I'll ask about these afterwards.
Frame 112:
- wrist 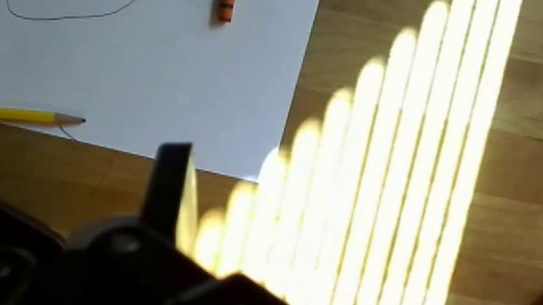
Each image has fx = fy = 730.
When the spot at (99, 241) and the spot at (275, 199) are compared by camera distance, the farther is the spot at (275, 199).
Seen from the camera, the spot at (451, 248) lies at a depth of 49.3 cm.
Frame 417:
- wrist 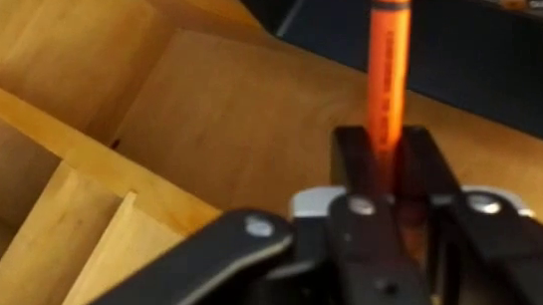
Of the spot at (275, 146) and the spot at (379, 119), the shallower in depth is the spot at (379, 119).
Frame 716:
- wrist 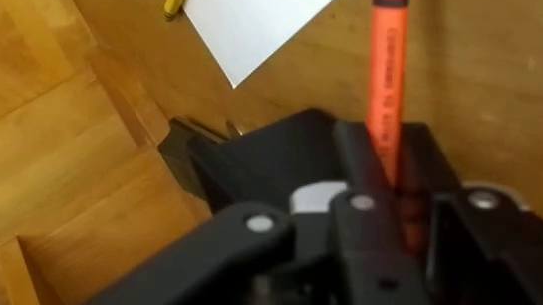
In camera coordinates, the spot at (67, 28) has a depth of 67.0 cm.
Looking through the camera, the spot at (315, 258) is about 12.3 cm away.
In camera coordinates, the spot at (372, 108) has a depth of 15.9 cm.
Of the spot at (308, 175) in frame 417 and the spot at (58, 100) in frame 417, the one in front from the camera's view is the spot at (308, 175) in frame 417.
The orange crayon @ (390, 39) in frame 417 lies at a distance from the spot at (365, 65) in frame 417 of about 21.4 cm.
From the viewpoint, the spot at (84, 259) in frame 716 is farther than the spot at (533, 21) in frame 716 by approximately 45.9 cm.
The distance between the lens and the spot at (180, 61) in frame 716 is 43.1 cm.
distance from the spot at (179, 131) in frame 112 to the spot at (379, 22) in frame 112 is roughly 14.1 cm
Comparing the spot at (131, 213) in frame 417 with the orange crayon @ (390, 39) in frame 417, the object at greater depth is the spot at (131, 213) in frame 417.
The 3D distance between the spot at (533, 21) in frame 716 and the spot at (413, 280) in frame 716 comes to 7.3 cm.
